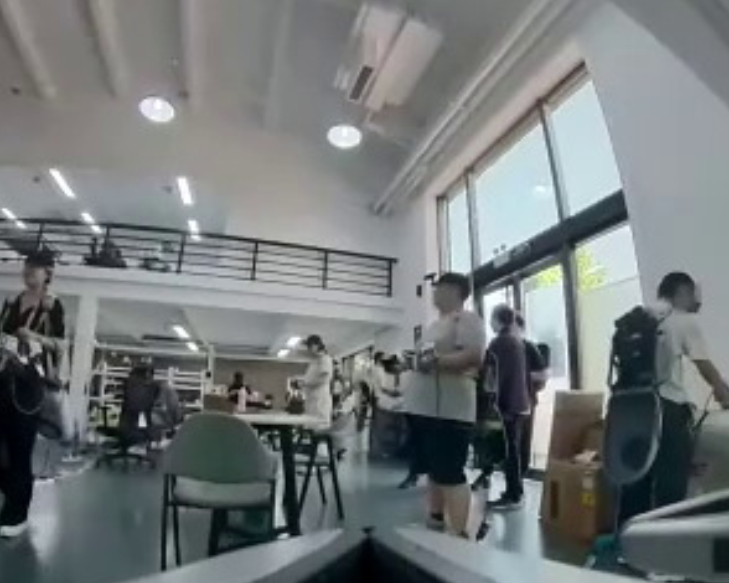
<question>Which sits further from the lens, the surface at (479, 219) or the surface at (551, 313)?</question>
<answer>The surface at (479, 219)</answer>
<question>I need to know which of the surface at (521, 254) and the surface at (68, 70) is farther from the camera.</question>
<answer>The surface at (68, 70)</answer>
<question>Distance of the surface at (420, 269) from camera < 300cm?</question>
<answer>No</answer>
<question>Now find how far the surface at (159, 97) is from the surface at (521, 254). Round it.</question>
<answer>551cm</answer>
<question>What's the as-the-crow-flies distance from the surface at (551, 313) to the surface at (130, 226)? Round it.</question>
<answer>678cm</answer>
<question>Give me the depth of the surface at (130, 226). Round it.</question>
<answer>607cm</answer>
<question>What's the range from the camera to the surface at (159, 97)? Round it.</question>
<answer>492cm</answer>
